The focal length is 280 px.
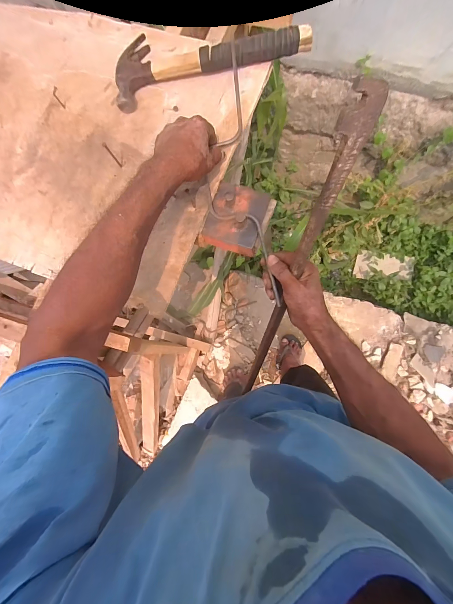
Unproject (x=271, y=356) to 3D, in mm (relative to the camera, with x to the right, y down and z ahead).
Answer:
(215, 262, 1349)

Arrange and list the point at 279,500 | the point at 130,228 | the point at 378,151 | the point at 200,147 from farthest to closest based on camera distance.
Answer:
the point at 378,151
the point at 200,147
the point at 130,228
the point at 279,500

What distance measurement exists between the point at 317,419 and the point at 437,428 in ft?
4.09

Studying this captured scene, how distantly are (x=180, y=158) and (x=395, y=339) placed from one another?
1322mm

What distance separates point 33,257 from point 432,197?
1.60 metres

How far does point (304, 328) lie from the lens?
0.43 metres

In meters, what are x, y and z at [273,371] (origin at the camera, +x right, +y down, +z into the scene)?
(0.229, 0.333, 1.358)

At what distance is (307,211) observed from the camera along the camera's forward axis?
1.78 meters

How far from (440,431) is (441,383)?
0.666ft

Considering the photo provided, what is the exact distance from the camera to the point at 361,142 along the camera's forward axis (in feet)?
0.97

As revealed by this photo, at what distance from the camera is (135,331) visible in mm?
686

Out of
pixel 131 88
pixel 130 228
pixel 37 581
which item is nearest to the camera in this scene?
pixel 37 581

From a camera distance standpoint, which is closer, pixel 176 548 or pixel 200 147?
pixel 176 548

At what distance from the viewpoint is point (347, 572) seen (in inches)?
5.03

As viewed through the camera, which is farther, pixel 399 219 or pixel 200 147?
pixel 399 219

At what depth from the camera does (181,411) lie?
1.29 metres

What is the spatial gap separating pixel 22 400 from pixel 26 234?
0.37 metres

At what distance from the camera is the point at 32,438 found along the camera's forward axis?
184 millimetres

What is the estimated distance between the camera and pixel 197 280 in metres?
1.46

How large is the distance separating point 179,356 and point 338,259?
1.23 m

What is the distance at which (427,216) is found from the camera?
4.942 feet

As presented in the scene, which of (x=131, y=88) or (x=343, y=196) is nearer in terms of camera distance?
(x=131, y=88)

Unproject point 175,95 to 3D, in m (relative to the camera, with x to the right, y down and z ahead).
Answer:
(-0.090, -0.366, 0.499)
